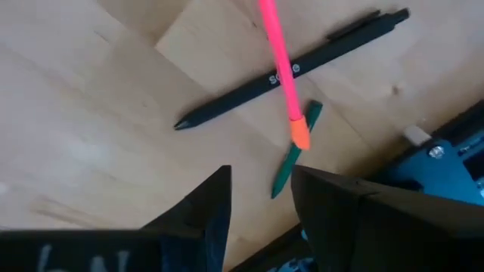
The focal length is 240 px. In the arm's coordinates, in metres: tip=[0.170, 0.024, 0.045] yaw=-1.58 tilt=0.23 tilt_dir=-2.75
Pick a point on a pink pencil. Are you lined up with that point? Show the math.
Pink pencil: at (279, 64)
Going straight down, the gripper lands at: (250, 111)
Gap right in the picture ≈ 0.014 m
Gap up in the picture ≈ 0.034 m
Picture right, in the arm's axes = (cos(yaw), sin(yaw)) = (cos(-1.58), sin(-1.58)) = (-0.009, -1.000)
Picture up, in the arm's axes = (-sin(yaw), cos(yaw)) = (1.000, -0.009)
Move = gap right × picture right + gap up × picture up = 0.014 × (-0.009, -1.000) + 0.034 × (1.000, -0.009) = (0.034, -0.014) m
New position = tip + move = (0.170, 0.024) + (0.034, -0.014) = (0.204, 0.010) m
Distance to move = √(0.034² + (-0.014)²) = 0.037 m
Lined up (within 0.02 m)? 0.037 ≥ 0.02, so no
